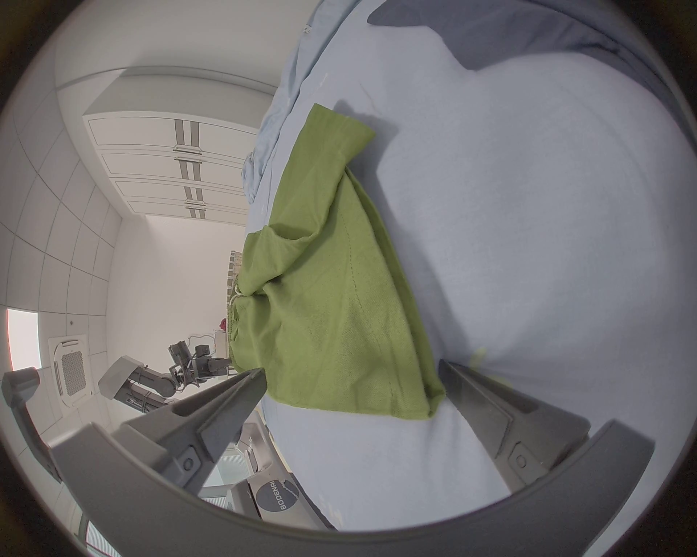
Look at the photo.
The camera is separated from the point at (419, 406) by 0.07 m.
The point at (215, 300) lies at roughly 2.77 m from the camera.
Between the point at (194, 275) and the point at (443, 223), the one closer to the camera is the point at (443, 223).
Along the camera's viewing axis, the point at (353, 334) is 0.10 m out.
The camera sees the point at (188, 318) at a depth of 2.40 m.
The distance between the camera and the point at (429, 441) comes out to 0.07 m.
